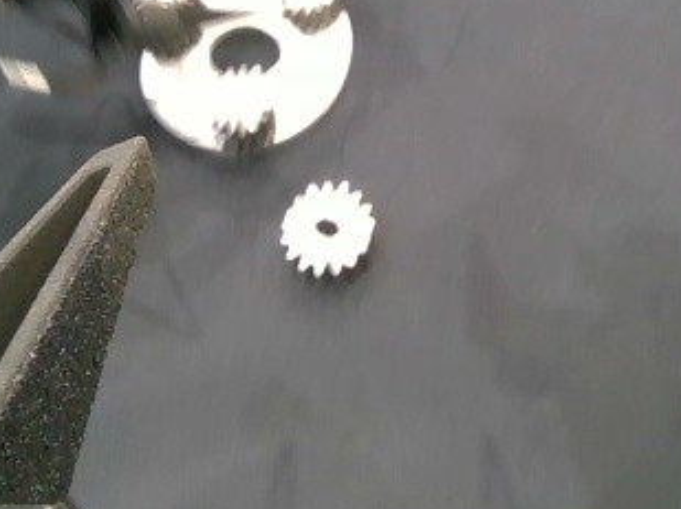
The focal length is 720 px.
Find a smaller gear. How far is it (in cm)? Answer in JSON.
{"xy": [331, 223], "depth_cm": 42.0}
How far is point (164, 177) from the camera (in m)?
0.447
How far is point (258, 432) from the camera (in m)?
0.387
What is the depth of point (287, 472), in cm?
37.8
